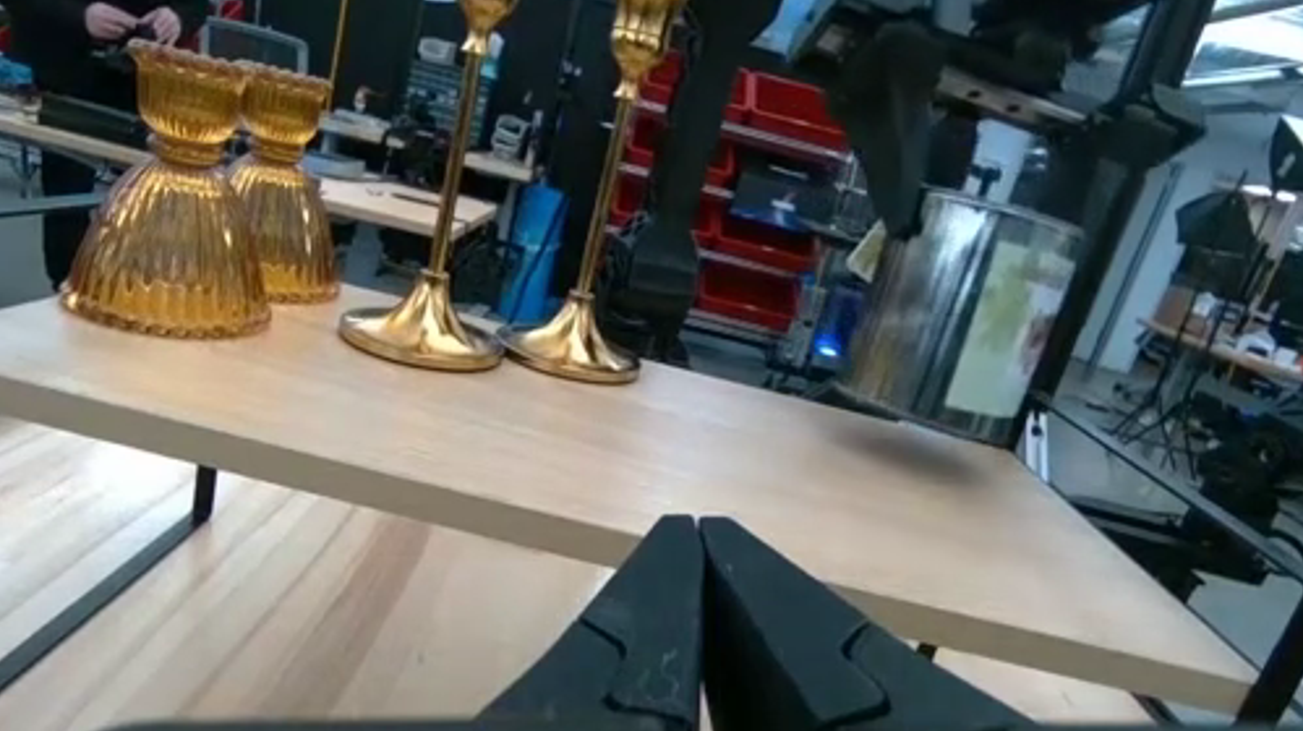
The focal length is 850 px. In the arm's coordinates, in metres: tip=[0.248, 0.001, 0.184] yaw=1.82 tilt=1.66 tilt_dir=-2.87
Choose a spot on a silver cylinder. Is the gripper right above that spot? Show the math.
Silver cylinder: at (972, 280)
Where the gripper would land: below the picture
Offset right in the picture ~ 0.120 m
Offset up in the picture ~ 0.240 m
Picture right, in the arm's axes = (cos(yaw), sin(yaw)) = (cos(1.82), sin(1.82)) = (-0.247, 0.969)
Picture up, in the arm's axes = (-sin(yaw), cos(yaw)) = (-0.969, -0.247)
Move = offset right * picture right + offset up * picture up = 0.120 * (-0.247, 0.969) + 0.240 * (-0.969, -0.247) = (-0.262, 0.057) m
New position = tip + move = (0.248, 0.001) + (-0.262, 0.057) = (-0.014, 0.058) m
Length of the move = sqrt((-0.262)**2 + 0.057**2) = 0.268 m
Lined up (within 0.02 m)? 0.268 >= 0.02, so no
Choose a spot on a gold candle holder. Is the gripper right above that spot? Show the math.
Gold candle holder: at (560, 345)
Where the gripper would land: below the picture
Offset right in the picture ~ -0.033 m
Offset up in the picture ~ 0.263 m
Picture right, in the arm's axes = (cos(yaw), sin(yaw)) = (cos(1.82), sin(1.82)) = (-0.247, 0.969)
Picture up, in the arm's axes = (-sin(yaw), cos(yaw)) = (-0.969, -0.247)
Move = offset right * picture right + offset up * picture up = -0.033 * (-0.247, 0.969) + 0.263 * (-0.969, -0.247) = (-0.247, -0.097) m
New position = tip + move = (0.248, 0.001) + (-0.247, -0.097) = (0.001, -0.096) m
Length of the move = sqrt((-0.247)**2 + (-0.097)**2) = 0.265 m
Lined up (within 0.02 m)? 0.265 >= 0.02, so no
